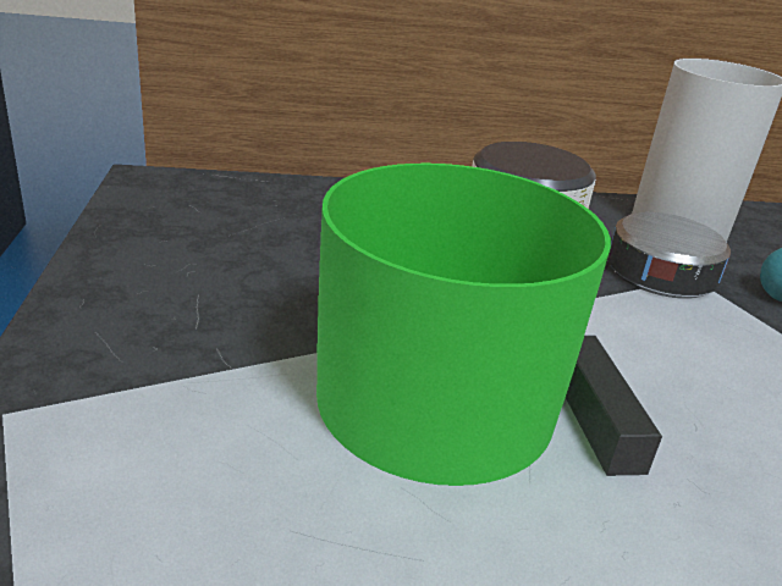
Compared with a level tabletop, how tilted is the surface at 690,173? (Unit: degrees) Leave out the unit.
90

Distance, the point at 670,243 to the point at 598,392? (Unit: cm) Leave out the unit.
20.4

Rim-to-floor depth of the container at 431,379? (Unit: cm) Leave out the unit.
11.0

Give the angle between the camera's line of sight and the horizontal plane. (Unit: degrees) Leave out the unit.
30

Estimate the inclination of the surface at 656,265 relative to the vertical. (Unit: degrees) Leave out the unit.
0

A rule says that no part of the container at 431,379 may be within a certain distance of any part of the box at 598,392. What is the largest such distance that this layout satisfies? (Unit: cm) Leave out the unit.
0.9

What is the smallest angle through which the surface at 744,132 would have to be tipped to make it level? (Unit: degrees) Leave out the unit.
90

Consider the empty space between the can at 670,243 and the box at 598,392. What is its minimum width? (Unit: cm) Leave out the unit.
12.7

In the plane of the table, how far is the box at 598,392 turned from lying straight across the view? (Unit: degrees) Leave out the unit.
82

